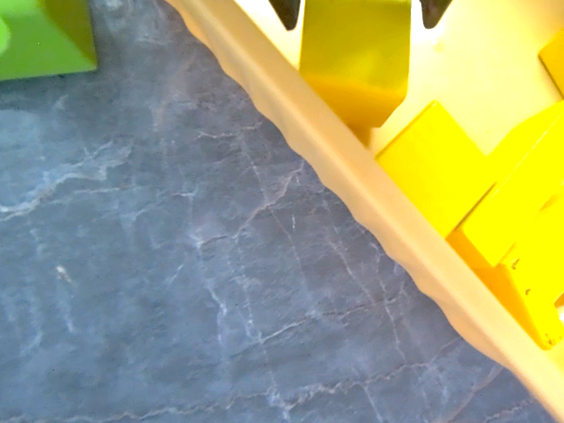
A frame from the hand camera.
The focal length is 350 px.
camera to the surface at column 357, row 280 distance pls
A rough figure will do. 5 inches
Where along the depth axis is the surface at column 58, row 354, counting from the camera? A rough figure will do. 5 inches
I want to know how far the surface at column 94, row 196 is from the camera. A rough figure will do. 5 inches
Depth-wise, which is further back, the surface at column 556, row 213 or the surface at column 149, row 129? The surface at column 149, row 129
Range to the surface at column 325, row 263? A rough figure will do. 5 inches
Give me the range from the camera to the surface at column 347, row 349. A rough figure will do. 5 inches
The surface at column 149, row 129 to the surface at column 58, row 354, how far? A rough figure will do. 3 inches
